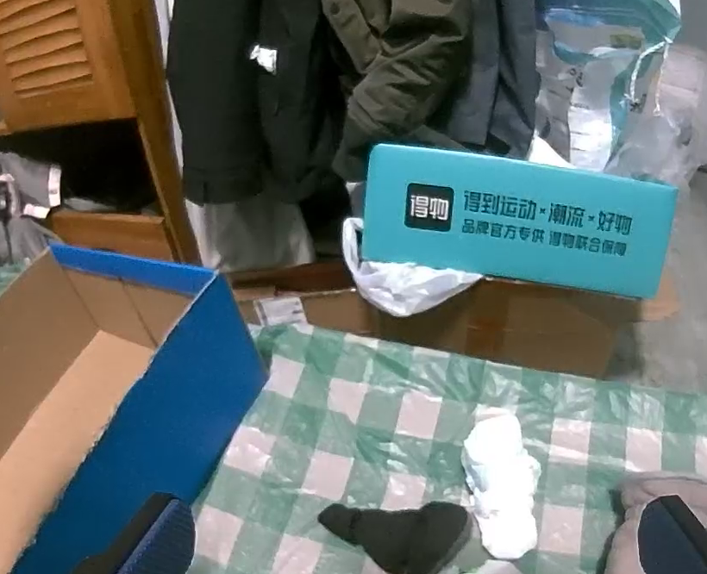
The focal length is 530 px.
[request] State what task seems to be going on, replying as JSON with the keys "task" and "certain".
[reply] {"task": "picking up soft fabric items from the table, possibly to put them in the open box", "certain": false}
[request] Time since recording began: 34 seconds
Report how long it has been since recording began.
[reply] 34 seconds
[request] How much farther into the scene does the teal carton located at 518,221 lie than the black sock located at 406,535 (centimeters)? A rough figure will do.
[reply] 26 centimeters.
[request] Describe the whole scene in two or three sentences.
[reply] A table covered with a green and white checked plastic cloth holds an open blue cardboard box and a few soft items, including a dark one and a white one. Behind it, a teal carton with Chinese writing rests on a brown cardboard box. Dark jackets hang in the background beside a wooden cabinet.
